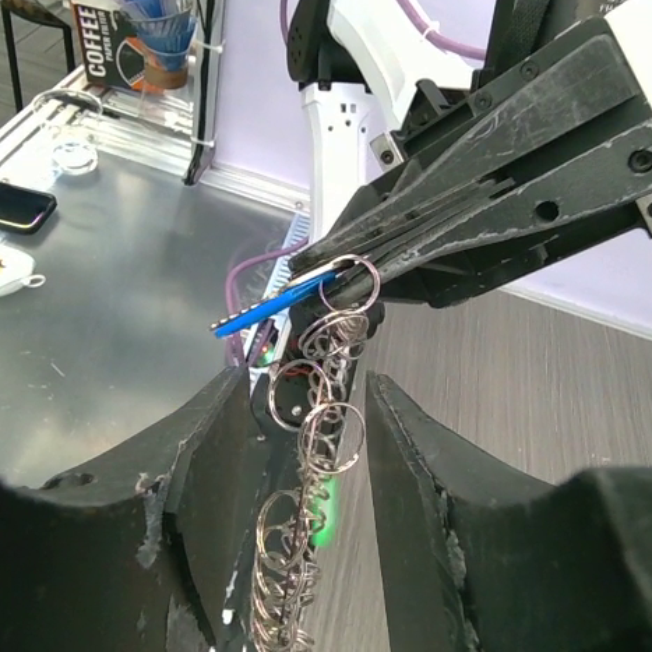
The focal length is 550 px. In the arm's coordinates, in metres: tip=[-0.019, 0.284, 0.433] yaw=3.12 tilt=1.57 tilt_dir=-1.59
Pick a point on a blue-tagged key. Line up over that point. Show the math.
Blue-tagged key: at (302, 288)
Going straight down, the gripper lands at: (210, 646)
Gap right in the image ≈ -0.004 m
Gap up in the image ≈ 0.025 m
Image right, in the arm's axes = (cos(yaw), sin(yaw)) = (cos(3.12), sin(3.12)) = (-1.000, 0.022)
Image up, in the arm's axes = (-sin(yaw), cos(yaw)) = (-0.022, -1.000)
Move = gap right × image right + gap up × image up = -0.004 × (-1.000, 0.022) + 0.025 × (-0.022, -1.000) = (0.003, -0.025) m
New position = tip + move = (-0.019, 0.284) + (0.003, -0.025) = (-0.016, 0.259) m
Length of the move = √(0.003² + (-0.025)²) = 0.025 m
Lined up to begin with (within 0.02 m)? 0.025 ≥ 0.02, so no
